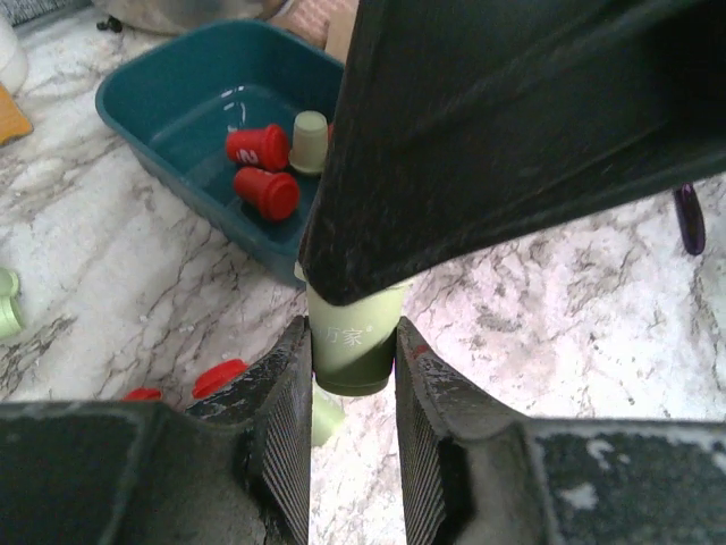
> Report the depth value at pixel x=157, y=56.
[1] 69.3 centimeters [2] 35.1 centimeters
[2]
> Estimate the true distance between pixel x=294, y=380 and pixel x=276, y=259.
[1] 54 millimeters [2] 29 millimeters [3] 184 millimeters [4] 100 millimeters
[3]
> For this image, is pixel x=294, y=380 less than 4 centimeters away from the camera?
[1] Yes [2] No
[2]
